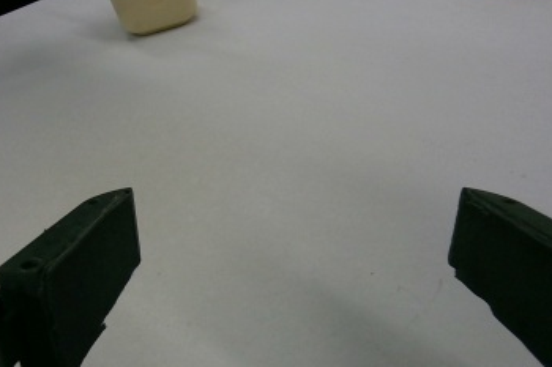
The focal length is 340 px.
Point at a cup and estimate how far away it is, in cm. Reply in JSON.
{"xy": [150, 10], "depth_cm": 33.7}
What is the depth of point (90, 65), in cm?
32.9
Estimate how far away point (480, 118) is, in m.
0.203
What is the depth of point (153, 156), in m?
0.221
